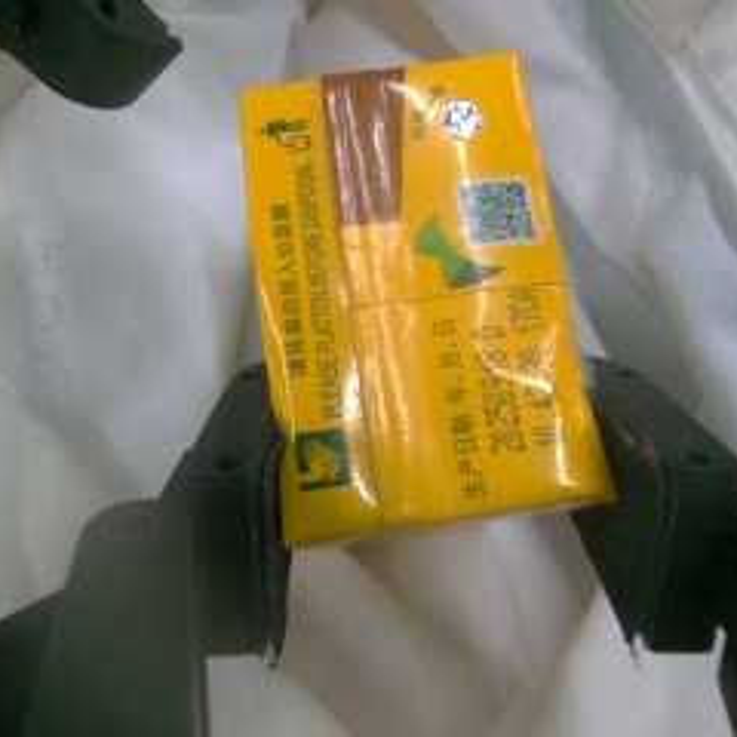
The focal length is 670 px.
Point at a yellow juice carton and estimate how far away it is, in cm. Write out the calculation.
Pixel: (431, 409)
Opposite edges: (382, 71), (449, 521)
Apparent span = sqrt((449 - 382)^2 + (521 - 71)^2) = 455 px
Physical span: about 6.0 cm
Distance from the camera = focal length * physical span / apparent span = 670 * 6.0 / 455 = 8.8 cm
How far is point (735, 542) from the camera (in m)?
0.070
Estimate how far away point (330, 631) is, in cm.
15.2
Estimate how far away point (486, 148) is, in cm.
8.9
